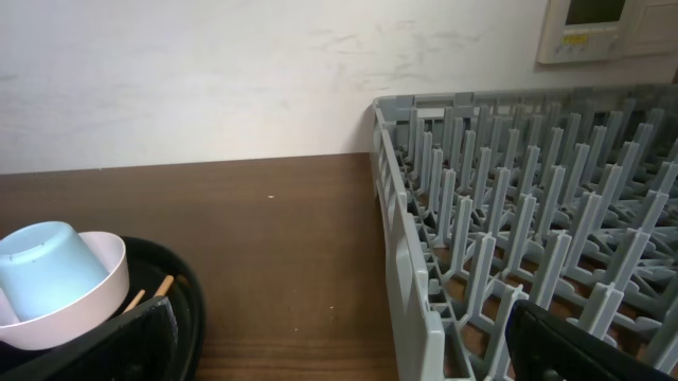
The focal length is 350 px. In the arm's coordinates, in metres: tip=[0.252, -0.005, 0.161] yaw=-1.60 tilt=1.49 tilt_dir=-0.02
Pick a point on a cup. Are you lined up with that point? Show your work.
Cup: pixel (53, 270)
Where the gripper would land if lowered vertically: below the picture
Offset right in the picture ≈ -0.243 m
Offset up in the picture ≈ 0.148 m
Picture right, in the arm's axes = (cos(yaw), sin(yaw)) = (cos(-1.60), sin(-1.60)) = (-0.029, -1.000)
Picture up, in the arm's axes = (-sin(yaw), cos(yaw)) = (1.000, -0.029)
Move = offset right × picture right + offset up × picture up = -0.243 × (-0.029, -1.000) + 0.148 × (1.000, -0.029) = (0.155, 0.239) m
Target = tip + move = (0.252, -0.005) + (0.155, 0.239) = (0.407, 0.234) m
Length of the move = √(0.155² + 0.239²) = 0.285 m
Lined up (within 0.02 m)? 0.285 ≥ 0.02, so no
